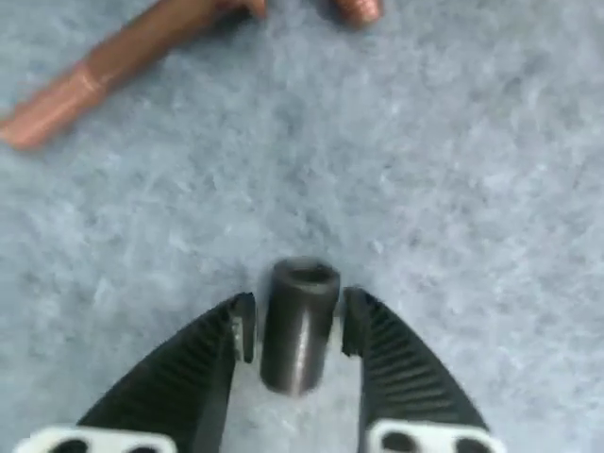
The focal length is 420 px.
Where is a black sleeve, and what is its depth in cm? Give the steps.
Position in the image: (300, 326)
Edge pixels: (289, 395), (309, 258)
Size in the image = sqrt((309 - 289)^2 + (395 - 258)^2) = 138 px
Real size ≈ 3.7 cm
Depth = focal length * real size / size in the image = 420 * 3.7 / 138 = 11.3 cm
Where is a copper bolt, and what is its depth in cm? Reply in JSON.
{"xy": [123, 53], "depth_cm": 8.8}
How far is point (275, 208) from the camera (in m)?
0.11
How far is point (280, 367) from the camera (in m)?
0.11
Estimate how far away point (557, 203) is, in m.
0.10
